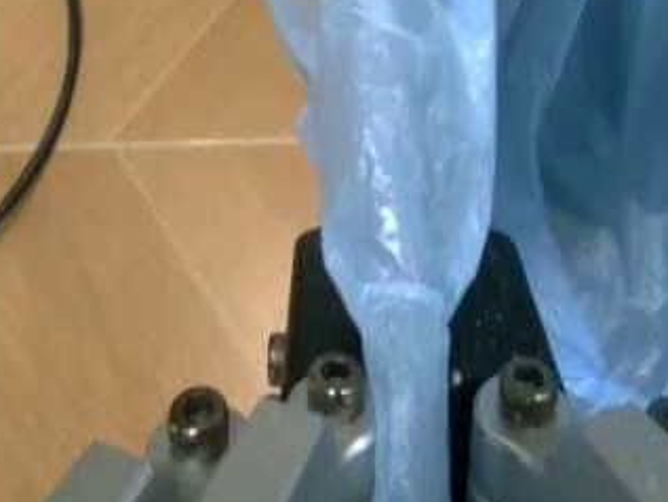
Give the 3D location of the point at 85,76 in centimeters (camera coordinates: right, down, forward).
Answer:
(-14.2, -7.5, 39.0)

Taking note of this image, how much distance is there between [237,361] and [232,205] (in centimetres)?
6.2

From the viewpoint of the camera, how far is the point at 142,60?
0.39 m

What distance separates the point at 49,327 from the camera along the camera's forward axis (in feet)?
1.19

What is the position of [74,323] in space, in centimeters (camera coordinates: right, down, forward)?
(-13.5, 2.8, 36.0)

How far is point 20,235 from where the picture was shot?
0.38m

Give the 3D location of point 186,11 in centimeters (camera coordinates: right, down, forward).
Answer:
(-8.4, -10.3, 38.8)

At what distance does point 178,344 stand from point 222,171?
72 millimetres

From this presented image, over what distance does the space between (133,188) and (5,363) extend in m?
0.10

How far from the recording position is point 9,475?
0.35 m

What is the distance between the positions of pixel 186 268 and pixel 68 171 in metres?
0.09

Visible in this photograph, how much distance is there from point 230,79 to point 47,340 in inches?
5.60

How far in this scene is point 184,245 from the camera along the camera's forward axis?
0.36 m

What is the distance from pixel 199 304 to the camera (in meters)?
0.35

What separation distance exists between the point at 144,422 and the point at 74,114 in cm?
14.0

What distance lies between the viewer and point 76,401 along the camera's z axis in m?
0.35

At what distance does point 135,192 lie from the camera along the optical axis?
1.214ft

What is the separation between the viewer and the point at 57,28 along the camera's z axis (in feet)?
1.31
